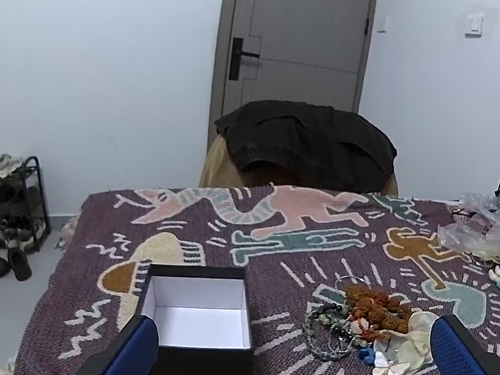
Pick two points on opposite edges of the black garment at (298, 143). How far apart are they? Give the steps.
Physical size: about 47.4 cm
Endpoints: (217, 129), (393, 160)
Size in the image = sqrt((393 - 217)^2 + (160 - 129)^2) = 179 px
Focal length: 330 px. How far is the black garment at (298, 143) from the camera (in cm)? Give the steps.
Depth = focal length * physical size / size in the image = 330 * 47.4 / 179 = 87.4 cm
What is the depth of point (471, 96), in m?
1.087
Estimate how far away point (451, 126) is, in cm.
120.9
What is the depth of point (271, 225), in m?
0.557
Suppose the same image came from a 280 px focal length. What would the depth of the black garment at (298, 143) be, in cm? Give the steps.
Depth = focal length * physical size / size in the image = 280 * 47.4 / 179 = 74.1 cm
